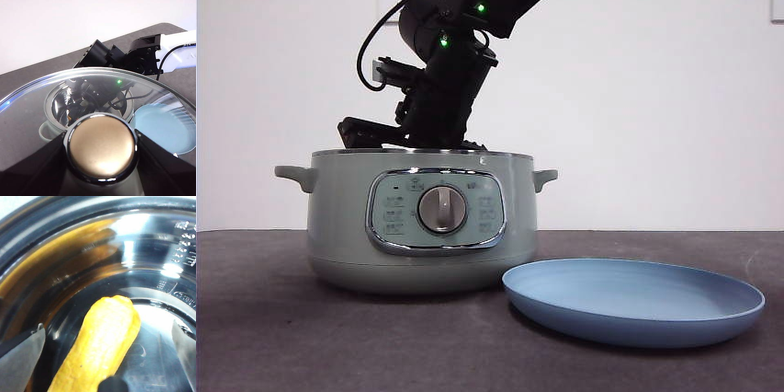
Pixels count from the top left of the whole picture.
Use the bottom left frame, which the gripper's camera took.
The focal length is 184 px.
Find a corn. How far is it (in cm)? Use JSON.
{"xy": [101, 347], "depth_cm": 12.6}
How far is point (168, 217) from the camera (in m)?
0.12
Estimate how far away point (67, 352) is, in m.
0.17
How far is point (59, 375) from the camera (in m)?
0.13
